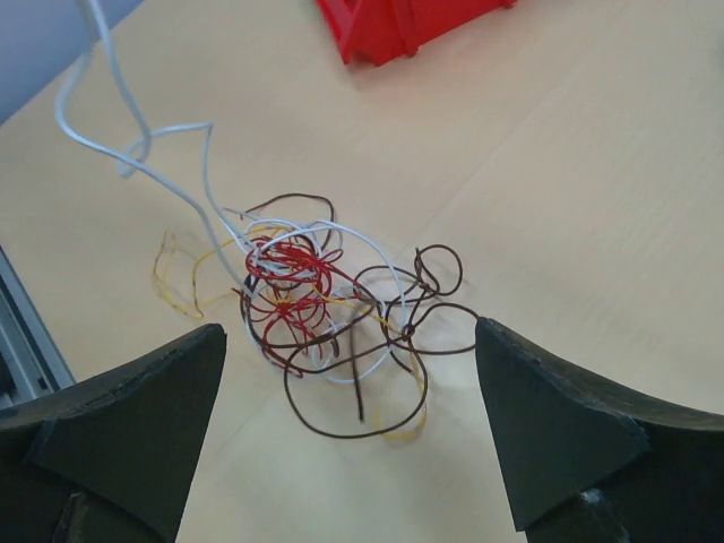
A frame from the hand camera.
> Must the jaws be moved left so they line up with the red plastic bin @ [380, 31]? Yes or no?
No.
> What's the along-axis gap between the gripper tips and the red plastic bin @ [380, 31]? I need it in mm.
290 mm.
